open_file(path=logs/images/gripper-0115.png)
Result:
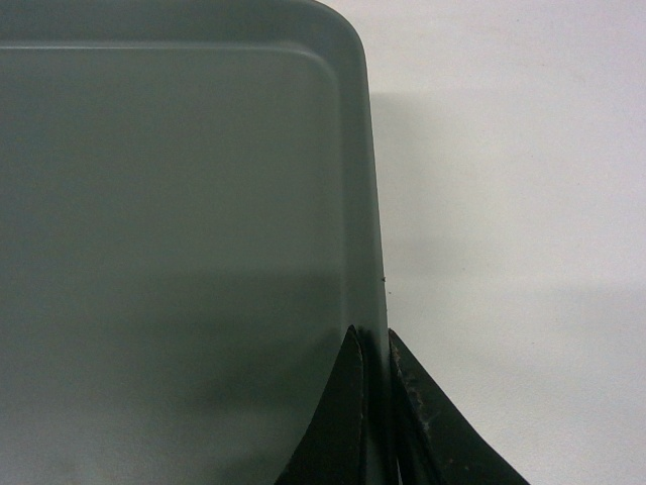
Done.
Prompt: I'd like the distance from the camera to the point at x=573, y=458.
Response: 13.7cm

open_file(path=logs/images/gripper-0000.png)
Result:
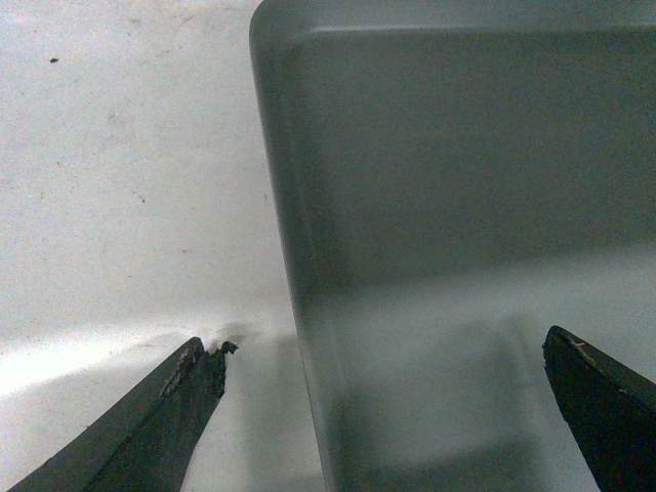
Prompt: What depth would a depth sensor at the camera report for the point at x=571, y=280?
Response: 12.9cm

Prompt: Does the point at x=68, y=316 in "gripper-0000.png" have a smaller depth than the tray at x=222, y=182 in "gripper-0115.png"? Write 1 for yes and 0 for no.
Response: 1

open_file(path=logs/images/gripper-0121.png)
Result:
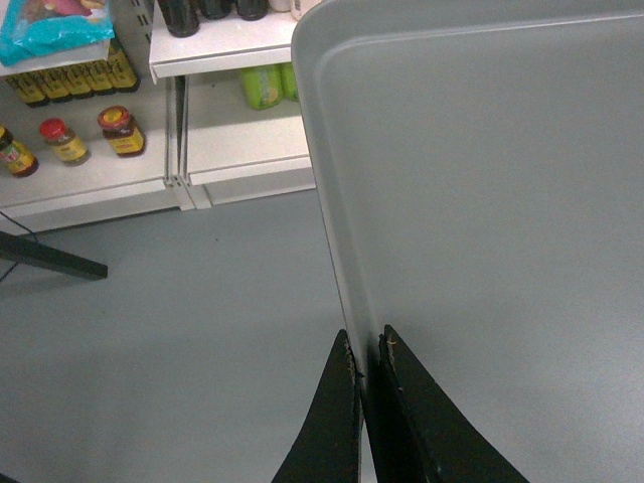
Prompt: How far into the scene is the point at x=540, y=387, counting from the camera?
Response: 9.7cm

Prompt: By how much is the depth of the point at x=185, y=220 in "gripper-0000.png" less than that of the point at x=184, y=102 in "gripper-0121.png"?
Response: 100.3cm

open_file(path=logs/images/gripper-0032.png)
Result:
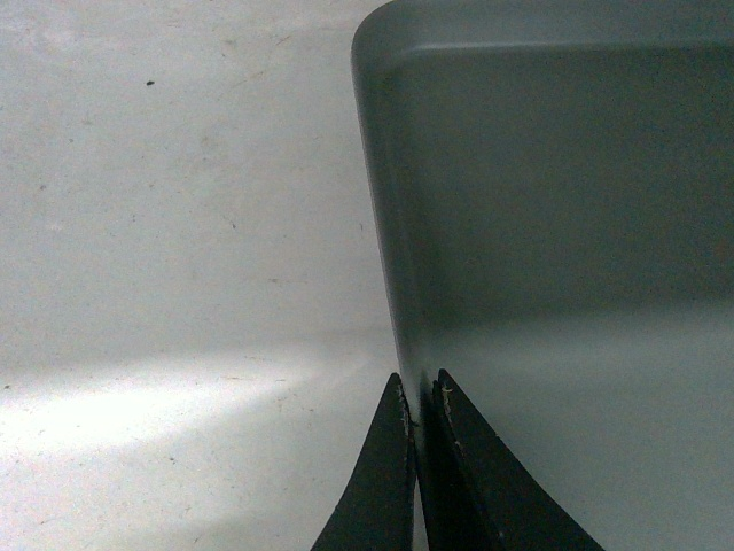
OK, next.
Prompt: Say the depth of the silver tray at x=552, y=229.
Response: 13.4cm

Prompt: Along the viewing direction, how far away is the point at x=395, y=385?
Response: 8.9cm

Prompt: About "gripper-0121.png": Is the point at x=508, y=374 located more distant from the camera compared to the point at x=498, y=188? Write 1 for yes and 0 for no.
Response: 0

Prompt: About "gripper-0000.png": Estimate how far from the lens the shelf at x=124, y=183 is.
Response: 13.2cm

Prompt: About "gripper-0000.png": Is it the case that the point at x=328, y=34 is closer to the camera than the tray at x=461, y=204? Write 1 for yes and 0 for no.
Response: 0

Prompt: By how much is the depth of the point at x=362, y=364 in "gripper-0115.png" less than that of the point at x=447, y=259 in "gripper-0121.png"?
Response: 3.0cm

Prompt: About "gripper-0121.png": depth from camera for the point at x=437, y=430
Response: 6.7cm

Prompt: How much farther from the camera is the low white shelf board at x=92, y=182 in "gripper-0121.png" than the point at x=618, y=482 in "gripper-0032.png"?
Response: 90.0cm

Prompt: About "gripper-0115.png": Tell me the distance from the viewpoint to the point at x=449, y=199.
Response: 18.8cm

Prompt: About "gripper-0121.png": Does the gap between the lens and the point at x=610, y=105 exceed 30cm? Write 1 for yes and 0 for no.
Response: 0

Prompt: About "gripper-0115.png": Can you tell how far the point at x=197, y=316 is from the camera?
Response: 11.5cm

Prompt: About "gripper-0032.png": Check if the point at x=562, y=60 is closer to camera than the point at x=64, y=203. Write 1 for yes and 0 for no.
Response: 0

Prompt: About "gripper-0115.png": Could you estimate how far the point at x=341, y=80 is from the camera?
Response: 14.6cm

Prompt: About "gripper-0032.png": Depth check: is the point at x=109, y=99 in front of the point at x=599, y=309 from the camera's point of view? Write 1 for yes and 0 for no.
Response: 0

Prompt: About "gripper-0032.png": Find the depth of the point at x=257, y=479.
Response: 10.1cm

